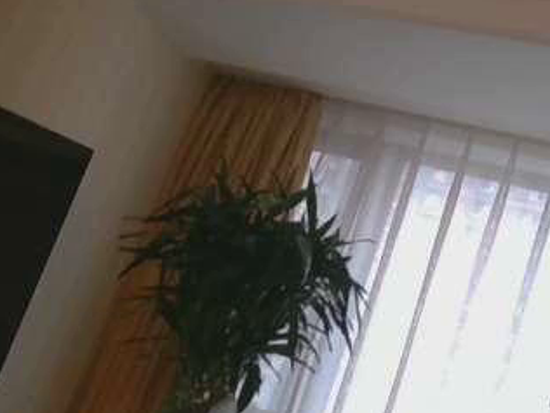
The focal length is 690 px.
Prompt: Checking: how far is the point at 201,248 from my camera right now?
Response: That's 1.99 m.

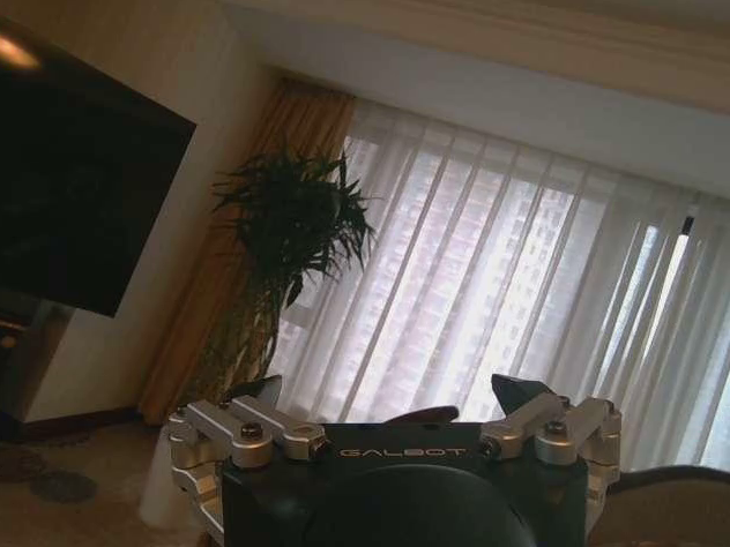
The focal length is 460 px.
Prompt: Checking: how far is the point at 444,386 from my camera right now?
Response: That's 2.47 m.

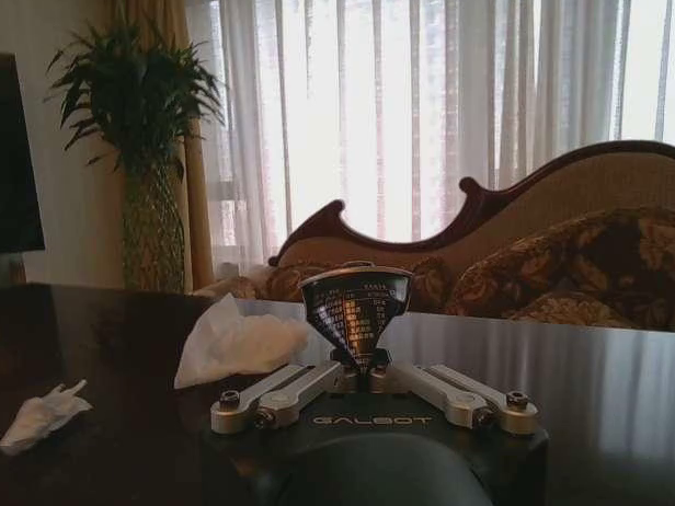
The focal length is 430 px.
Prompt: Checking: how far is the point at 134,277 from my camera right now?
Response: That's 2.12 m.

